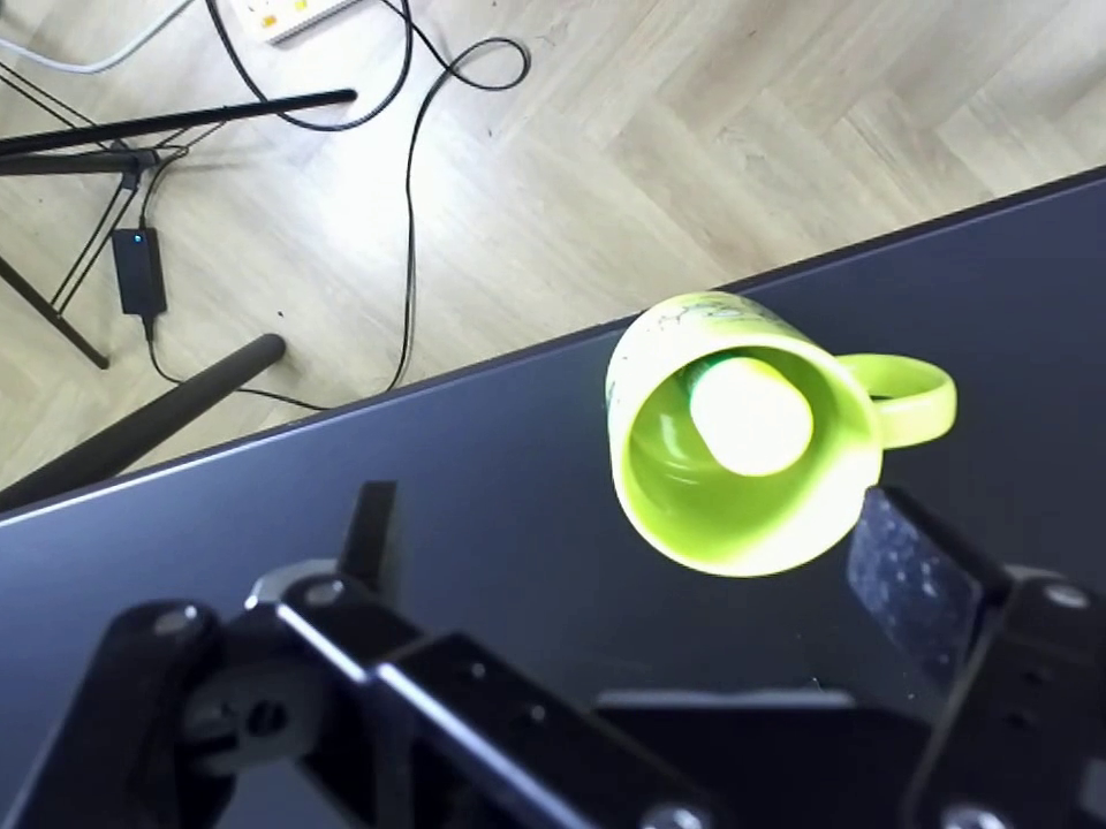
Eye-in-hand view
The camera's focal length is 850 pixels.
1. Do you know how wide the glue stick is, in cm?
about 3.1 centimeters
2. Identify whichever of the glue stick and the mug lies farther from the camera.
the mug
